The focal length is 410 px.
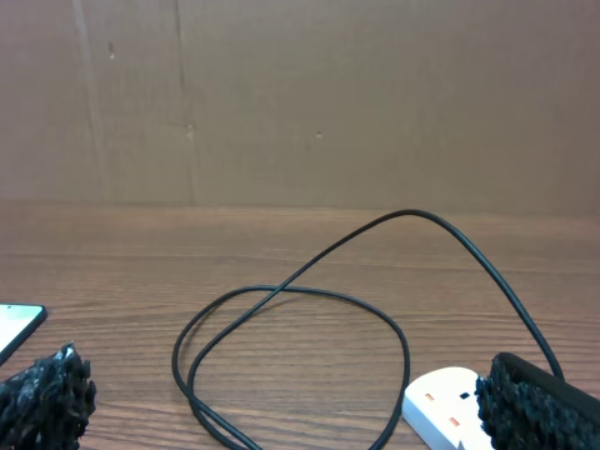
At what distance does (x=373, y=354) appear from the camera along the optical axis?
0.354 meters

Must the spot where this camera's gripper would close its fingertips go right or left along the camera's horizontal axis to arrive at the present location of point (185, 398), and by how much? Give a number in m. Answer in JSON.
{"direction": "left", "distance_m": 0.086}

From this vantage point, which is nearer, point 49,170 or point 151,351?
point 151,351

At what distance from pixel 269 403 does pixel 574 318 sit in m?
0.311

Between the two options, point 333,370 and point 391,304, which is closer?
point 333,370

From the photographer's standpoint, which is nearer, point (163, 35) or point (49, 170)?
point (163, 35)

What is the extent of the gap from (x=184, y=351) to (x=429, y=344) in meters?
0.218

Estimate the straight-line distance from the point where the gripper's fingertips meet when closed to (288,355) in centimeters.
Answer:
26.8

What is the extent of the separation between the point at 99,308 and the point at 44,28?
0.406 m

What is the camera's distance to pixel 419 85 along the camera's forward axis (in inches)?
21.97

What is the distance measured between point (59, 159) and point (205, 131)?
239 millimetres

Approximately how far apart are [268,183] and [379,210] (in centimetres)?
17.7

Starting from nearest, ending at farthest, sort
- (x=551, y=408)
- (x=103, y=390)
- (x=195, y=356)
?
1. (x=551, y=408)
2. (x=103, y=390)
3. (x=195, y=356)

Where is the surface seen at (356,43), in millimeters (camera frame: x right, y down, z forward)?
(76, -242, 538)

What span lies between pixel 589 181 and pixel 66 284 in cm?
72.2

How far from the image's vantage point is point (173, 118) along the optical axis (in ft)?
1.930

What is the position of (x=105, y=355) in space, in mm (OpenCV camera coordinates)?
(-168, 113, 347)

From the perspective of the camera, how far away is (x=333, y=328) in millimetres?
384

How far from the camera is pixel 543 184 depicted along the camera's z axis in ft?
2.010

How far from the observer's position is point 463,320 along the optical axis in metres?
0.396

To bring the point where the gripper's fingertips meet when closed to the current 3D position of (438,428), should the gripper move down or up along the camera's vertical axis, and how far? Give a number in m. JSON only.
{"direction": "down", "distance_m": 0.097}

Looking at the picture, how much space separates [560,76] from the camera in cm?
54.8

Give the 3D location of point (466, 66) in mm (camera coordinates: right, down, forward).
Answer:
(224, -213, 546)

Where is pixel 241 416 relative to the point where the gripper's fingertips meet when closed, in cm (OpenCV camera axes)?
(-4.1, 10.6, 20.1)

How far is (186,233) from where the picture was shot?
55.6cm

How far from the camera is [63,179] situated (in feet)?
2.079

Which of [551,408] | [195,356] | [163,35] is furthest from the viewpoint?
[163,35]
